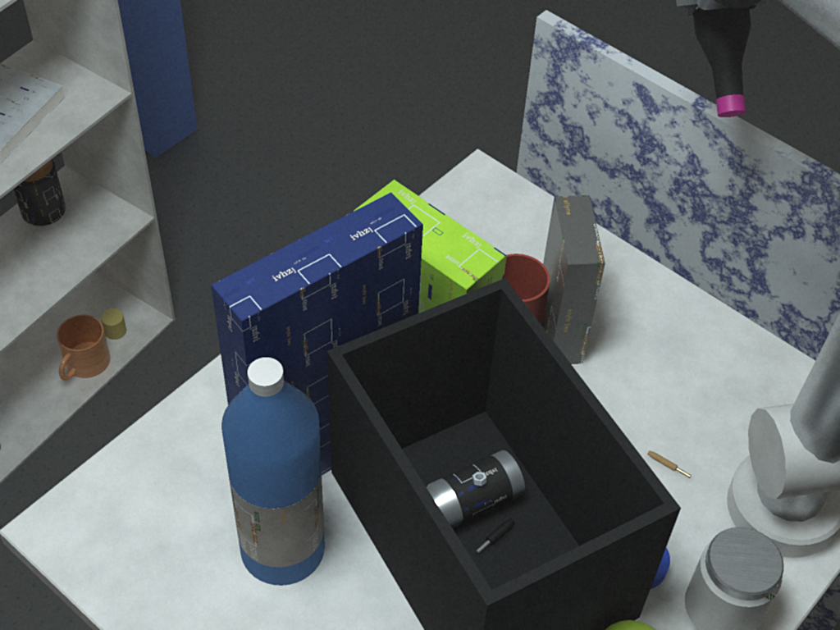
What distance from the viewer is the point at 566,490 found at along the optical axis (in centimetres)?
133.8

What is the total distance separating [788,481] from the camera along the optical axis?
4.141ft

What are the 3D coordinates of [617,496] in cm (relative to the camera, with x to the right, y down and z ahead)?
(18.8, 17.3, 123.1)

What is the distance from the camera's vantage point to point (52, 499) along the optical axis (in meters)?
1.378

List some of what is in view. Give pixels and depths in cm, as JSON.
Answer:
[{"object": "bottle", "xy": [474, 497], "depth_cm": 134.2}, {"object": "plug", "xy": [497, 534], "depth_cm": 135.6}]

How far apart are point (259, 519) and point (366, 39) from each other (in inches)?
78.09

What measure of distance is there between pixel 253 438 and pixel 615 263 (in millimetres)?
642

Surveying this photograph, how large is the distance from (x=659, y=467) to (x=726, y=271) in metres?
0.397

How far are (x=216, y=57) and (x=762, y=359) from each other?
5.893ft

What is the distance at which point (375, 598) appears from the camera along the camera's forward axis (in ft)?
4.330

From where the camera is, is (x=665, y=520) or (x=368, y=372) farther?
(x=368, y=372)

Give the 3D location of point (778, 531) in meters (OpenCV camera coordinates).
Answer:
(0.372, 0.225, 1.345)

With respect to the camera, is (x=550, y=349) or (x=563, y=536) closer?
(x=550, y=349)

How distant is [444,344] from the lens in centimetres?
131.7

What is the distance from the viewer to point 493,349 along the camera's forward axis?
54.08 inches

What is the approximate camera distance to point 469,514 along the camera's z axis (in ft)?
4.416

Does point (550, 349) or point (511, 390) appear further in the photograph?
point (511, 390)

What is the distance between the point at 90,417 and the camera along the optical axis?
2339 millimetres
